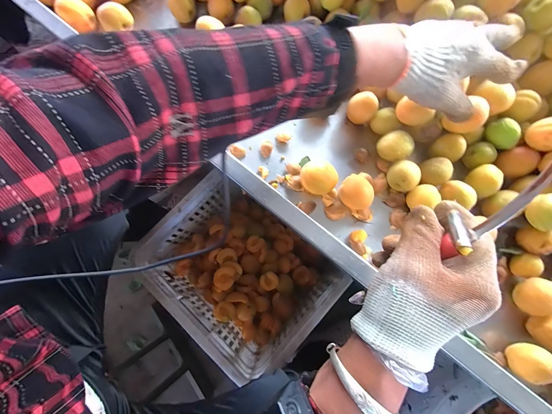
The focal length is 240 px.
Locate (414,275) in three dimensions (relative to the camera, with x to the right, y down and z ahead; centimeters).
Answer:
(9.2, 4.6, 16.0)

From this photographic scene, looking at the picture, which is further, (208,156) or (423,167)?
(423,167)

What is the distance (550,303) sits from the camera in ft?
1.01

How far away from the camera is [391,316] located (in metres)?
0.16

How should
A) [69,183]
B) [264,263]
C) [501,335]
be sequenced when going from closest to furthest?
[69,183]
[501,335]
[264,263]

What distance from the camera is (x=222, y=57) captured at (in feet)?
0.53

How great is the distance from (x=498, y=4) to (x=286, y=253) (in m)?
0.58

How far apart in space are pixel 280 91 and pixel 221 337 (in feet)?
1.59

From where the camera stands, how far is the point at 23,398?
171 mm

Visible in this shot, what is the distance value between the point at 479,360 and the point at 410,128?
0.31 metres

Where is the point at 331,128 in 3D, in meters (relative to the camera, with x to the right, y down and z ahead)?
(0.096, -0.137, 0.418)

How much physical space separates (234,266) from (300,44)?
48.0cm

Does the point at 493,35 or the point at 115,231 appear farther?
the point at 115,231

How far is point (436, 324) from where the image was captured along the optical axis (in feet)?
0.51

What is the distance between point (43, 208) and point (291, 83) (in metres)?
0.17

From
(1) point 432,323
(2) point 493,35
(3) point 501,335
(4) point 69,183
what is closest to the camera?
(4) point 69,183

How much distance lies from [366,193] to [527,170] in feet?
0.77

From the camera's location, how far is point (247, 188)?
323 millimetres

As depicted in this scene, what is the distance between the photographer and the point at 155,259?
0.56m

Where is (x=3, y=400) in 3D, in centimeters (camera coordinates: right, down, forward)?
(-17.8, 12.6, 15.8)

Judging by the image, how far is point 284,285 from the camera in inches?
23.72

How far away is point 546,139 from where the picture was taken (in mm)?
319
